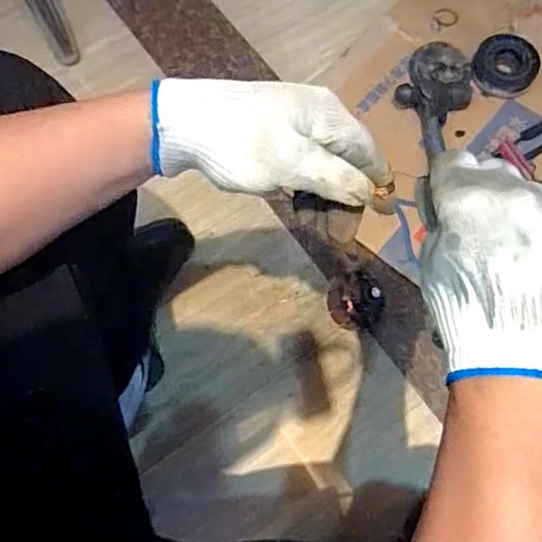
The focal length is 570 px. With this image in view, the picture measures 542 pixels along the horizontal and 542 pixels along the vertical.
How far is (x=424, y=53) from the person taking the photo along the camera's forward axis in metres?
0.942

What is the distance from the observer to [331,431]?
759 mm

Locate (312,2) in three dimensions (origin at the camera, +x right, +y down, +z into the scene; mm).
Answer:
(77, -481, 1028)

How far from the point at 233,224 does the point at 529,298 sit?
63.8 centimetres

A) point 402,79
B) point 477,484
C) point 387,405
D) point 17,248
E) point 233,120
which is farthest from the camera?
point 402,79

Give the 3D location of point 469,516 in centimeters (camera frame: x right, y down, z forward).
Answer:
(9.0, 11.1, 25.1)

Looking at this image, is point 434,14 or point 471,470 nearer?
point 471,470

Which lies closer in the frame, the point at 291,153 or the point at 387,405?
the point at 291,153

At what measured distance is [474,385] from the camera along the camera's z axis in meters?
0.269

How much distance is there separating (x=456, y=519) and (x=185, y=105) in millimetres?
253

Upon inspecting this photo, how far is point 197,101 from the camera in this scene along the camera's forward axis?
32.5 cm

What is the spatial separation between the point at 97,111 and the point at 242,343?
1.685ft

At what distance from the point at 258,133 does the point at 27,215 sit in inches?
5.58

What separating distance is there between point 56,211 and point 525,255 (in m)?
0.265

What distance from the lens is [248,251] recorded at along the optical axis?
2.811 ft

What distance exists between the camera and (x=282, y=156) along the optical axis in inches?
12.77

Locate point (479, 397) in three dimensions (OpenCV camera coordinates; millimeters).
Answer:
(100, 61, 264)

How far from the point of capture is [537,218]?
0.904 ft

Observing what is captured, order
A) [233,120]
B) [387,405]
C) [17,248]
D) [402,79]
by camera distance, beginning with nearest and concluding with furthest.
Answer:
[233,120] < [17,248] < [387,405] < [402,79]

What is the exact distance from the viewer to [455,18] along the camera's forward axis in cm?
98.3

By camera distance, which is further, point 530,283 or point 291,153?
point 291,153

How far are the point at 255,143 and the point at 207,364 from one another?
1.725ft

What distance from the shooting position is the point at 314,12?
1018 millimetres
